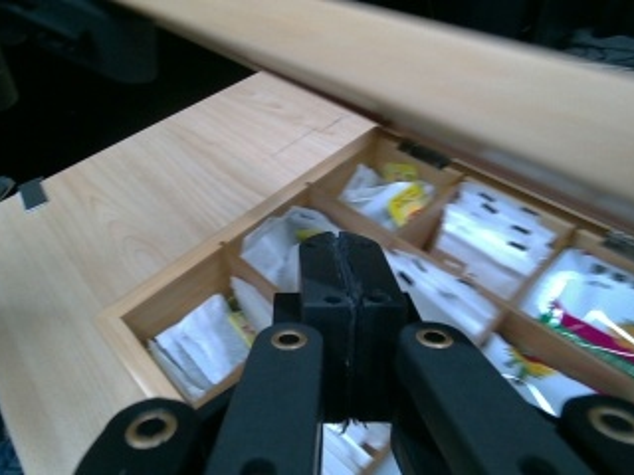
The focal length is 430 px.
Question: If I drew a straight line from point (234, 254) to point (543, 20), how long would it be? Give it in inches. No need to be exact.
Answer: 68 in

Question: Which is closer to the camera if you compare point (280, 448) and point (16, 414)?
Answer: point (280, 448)

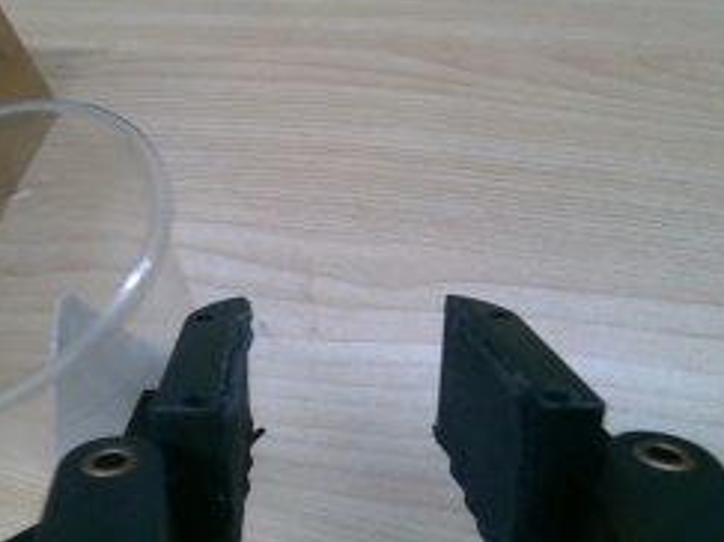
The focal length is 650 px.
Question: If I drew a straight line from point (418, 439) to point (25, 126), how long would it be? Give it in inches. No need to be exact.
Answer: 5 in

Question: Which is closer to the camera if you compare point (537, 1) and point (409, 349)?
Answer: point (409, 349)

